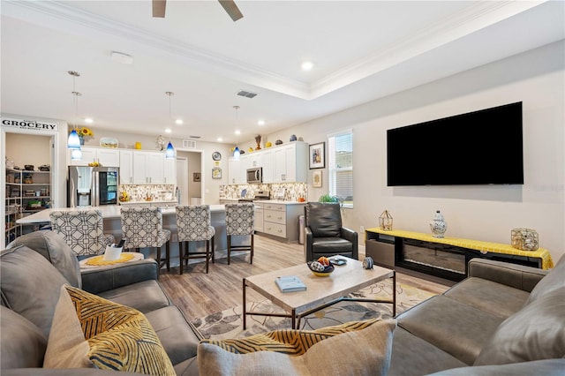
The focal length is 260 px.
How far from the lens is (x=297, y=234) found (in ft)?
19.1

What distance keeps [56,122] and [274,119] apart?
190 inches

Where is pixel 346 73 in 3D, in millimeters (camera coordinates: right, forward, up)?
(943, 3842, 1685)

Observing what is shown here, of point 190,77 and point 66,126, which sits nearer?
point 190,77

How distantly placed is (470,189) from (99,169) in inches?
294

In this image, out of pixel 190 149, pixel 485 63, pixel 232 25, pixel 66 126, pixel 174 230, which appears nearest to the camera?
pixel 232 25

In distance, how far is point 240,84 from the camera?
153 inches

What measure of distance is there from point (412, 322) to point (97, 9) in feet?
12.3

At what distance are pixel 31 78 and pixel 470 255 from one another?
6267 millimetres

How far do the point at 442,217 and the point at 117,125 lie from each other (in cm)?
712

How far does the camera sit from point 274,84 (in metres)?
4.06

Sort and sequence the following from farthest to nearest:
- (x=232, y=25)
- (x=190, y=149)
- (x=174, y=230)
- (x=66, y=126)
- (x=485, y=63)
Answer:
1. (x=190, y=149)
2. (x=66, y=126)
3. (x=174, y=230)
4. (x=485, y=63)
5. (x=232, y=25)

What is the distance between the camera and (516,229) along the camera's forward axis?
2.88m

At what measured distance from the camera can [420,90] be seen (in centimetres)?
396

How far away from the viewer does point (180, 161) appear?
9.24 meters

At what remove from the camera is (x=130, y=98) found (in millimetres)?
4535

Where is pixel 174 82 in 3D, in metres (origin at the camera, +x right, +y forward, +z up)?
(-1.60, 3.87, 1.57)

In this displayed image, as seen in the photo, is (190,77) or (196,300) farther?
(190,77)

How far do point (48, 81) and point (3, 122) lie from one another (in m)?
2.61

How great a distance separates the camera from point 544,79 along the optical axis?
289 cm

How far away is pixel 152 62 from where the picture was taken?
10.7 ft

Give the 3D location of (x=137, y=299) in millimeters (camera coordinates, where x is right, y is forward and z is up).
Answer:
(-984, 1767, -757)

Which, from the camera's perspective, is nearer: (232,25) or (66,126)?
(232,25)
